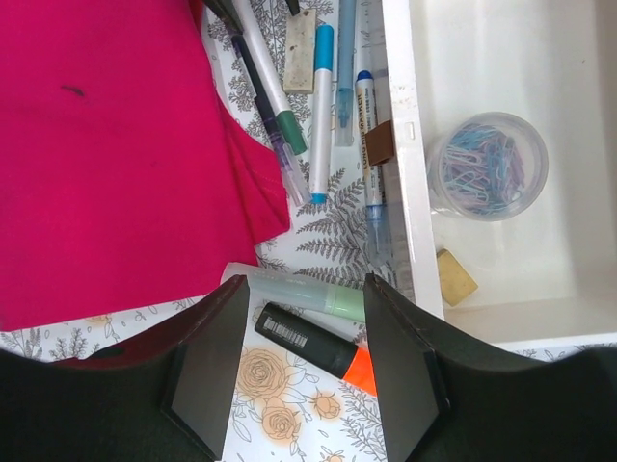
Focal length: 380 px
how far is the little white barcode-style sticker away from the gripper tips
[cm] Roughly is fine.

13 centimeters.

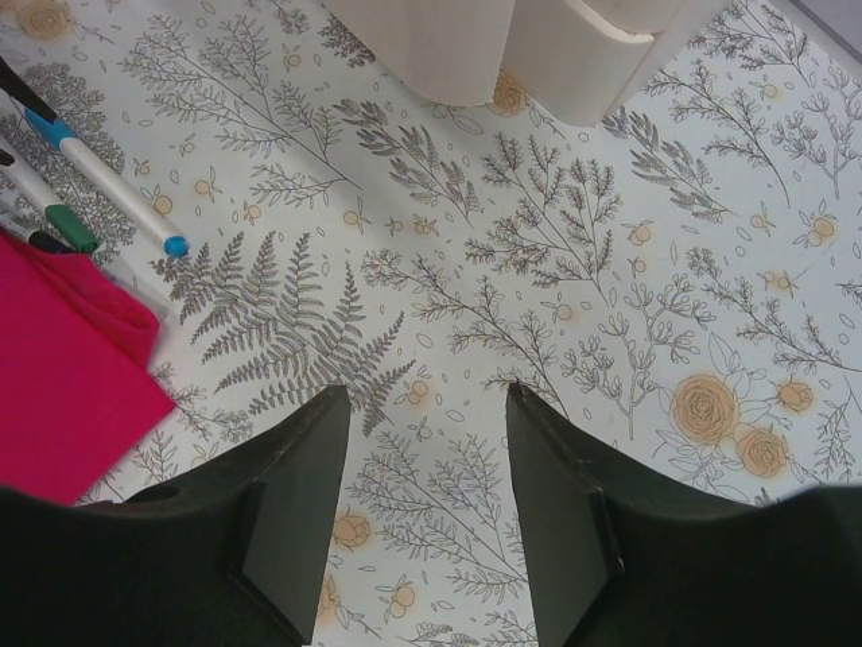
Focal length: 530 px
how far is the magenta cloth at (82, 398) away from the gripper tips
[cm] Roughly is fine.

22 centimeters.

